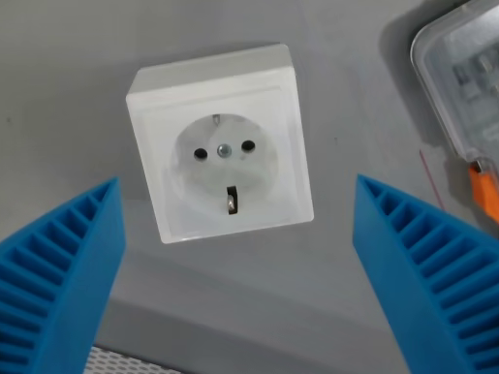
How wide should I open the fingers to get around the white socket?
Close to 6.0 cm.
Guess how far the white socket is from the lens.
Roughly 22.6 cm from the viewpoint.
